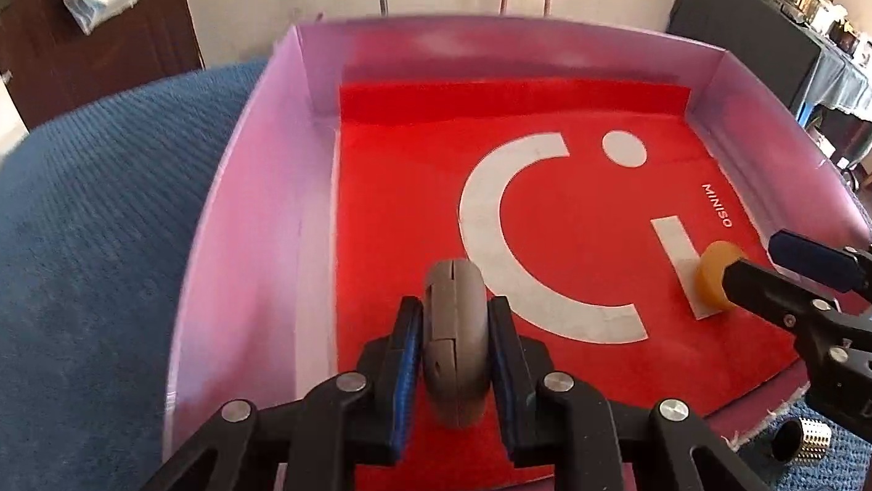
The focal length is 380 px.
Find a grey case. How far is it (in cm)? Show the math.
Pixel: (456, 343)
Edge pixels: (422, 345), (488, 341)
Size in pixels = sqrt((488 - 422)^2 + (345 - 341)^2) = 66 px
Actual size: about 1.8 cm
Depth = focal length * actual size / size in pixels = 380 * 1.8 / 66 = 10.4 cm
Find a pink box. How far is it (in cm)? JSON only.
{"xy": [240, 239], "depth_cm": 11.5}
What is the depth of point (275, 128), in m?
0.156
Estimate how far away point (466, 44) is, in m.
0.209
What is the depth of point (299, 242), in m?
0.169
